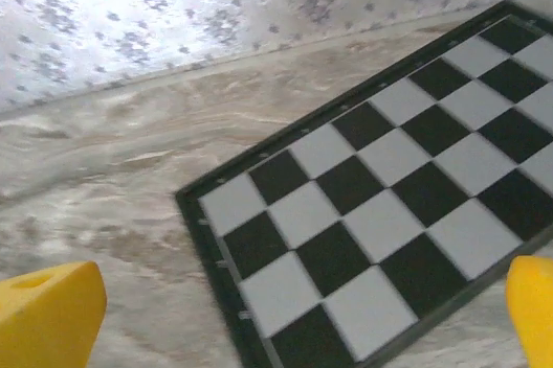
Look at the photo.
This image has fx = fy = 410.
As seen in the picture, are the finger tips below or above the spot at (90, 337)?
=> Above
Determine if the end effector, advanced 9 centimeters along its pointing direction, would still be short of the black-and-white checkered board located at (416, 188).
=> Yes
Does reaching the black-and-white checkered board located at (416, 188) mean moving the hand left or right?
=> Right
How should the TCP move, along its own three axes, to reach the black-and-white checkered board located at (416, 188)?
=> Right 7.9 centimeters, down 9.0 centimeters, forward 16.9 centimeters
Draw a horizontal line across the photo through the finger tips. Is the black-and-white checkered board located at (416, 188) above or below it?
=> Above
